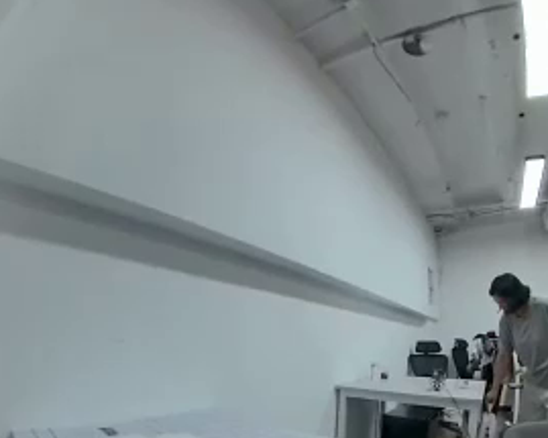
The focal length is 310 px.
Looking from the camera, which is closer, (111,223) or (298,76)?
(111,223)

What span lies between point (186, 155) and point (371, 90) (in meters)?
2.020

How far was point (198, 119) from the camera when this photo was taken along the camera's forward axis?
1.228 meters

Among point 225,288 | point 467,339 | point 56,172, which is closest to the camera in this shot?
point 56,172

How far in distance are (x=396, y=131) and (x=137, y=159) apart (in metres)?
2.680

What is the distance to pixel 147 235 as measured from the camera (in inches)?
43.69

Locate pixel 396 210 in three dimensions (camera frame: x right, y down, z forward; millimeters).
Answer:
(1260, -123, 3113)

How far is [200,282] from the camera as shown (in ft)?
4.084

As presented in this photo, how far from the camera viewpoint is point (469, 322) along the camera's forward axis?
408.6 centimetres

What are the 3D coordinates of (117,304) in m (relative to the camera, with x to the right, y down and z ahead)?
(-0.533, 0.263, 0.955)

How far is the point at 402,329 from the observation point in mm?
3166

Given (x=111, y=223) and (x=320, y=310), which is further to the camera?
(x=320, y=310)

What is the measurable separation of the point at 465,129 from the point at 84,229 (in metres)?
3.371

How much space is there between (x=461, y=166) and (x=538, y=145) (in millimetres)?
929

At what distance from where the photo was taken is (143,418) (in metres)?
0.890

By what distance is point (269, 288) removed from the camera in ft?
5.140

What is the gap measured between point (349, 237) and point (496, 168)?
8.713 feet

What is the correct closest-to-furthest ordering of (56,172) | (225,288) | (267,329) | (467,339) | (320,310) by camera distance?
(56,172) → (225,288) → (267,329) → (320,310) → (467,339)

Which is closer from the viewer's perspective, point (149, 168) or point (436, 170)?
point (149, 168)

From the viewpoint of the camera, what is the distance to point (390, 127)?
2.969m

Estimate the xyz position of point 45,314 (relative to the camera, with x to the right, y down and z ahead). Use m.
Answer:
(-0.682, 0.241, 0.776)

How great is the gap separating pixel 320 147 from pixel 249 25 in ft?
2.697

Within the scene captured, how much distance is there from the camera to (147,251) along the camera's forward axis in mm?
1095
